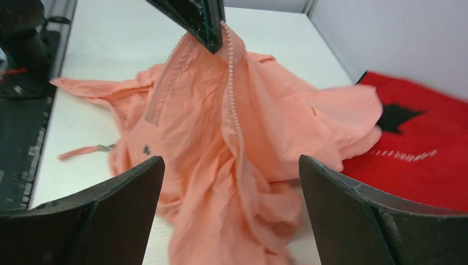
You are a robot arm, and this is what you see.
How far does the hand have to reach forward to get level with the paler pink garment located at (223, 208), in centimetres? 2.4 centimetres.
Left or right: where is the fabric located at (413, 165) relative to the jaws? Right.
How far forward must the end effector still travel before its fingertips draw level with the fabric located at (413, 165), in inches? 4.0 inches.
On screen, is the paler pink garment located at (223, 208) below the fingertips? Yes.
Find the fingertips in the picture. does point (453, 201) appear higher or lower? Lower.
